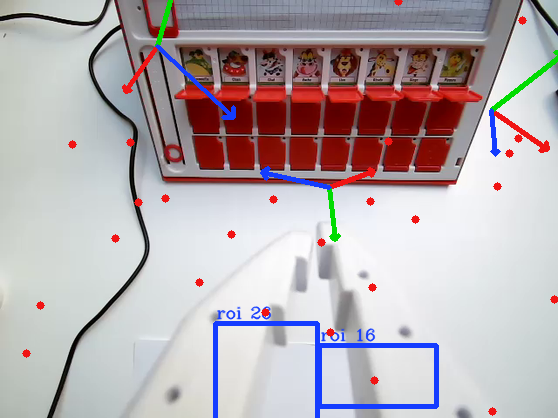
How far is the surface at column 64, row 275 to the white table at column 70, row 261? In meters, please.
0.013 m
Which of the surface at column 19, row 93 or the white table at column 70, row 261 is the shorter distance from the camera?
the white table at column 70, row 261
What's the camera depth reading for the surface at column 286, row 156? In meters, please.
0.300 m
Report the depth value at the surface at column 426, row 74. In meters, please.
0.256 m
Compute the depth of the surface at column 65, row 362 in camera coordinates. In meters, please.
0.263 m
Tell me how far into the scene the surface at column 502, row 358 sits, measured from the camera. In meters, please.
0.256 m
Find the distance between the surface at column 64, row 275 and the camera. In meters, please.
0.287 m
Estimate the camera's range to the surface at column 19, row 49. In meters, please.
0.369 m
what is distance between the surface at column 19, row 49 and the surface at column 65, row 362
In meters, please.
0.373 m
